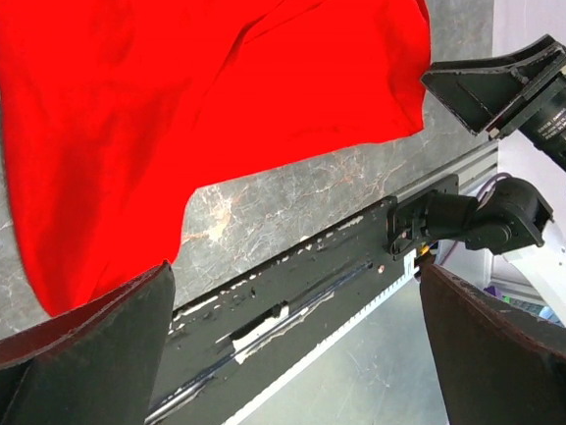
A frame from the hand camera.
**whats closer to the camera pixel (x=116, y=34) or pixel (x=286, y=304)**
pixel (x=116, y=34)

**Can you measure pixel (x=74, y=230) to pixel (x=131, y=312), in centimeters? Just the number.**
14.9

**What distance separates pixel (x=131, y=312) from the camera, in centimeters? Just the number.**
11.1

